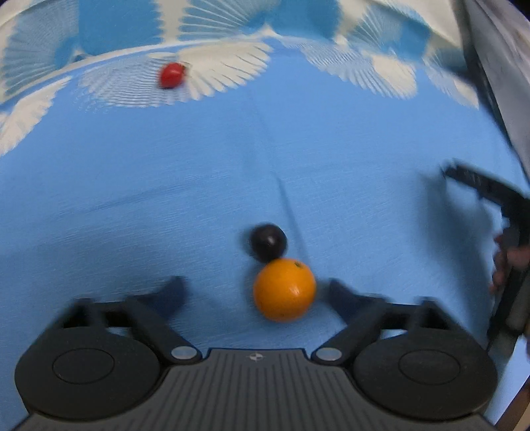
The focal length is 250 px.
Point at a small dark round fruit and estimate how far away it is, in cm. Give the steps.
Pixel: (268, 242)
Opposite edges: (251, 248), (285, 235)
Size in pixels = √((285 - 251)² + (248 - 235)²) = 36 px
Physical size ≈ 2.4 cm
Distance = focal length · physical size / size in pixels = 250 · 2.4 / 36 = 16.7 cm
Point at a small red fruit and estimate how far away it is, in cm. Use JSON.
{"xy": [171, 75], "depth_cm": 22.0}
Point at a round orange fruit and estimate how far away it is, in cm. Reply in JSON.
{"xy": [284, 289], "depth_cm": 13.1}
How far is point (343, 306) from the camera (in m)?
0.12
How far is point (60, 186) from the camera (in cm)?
16.8
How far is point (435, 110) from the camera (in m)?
0.30
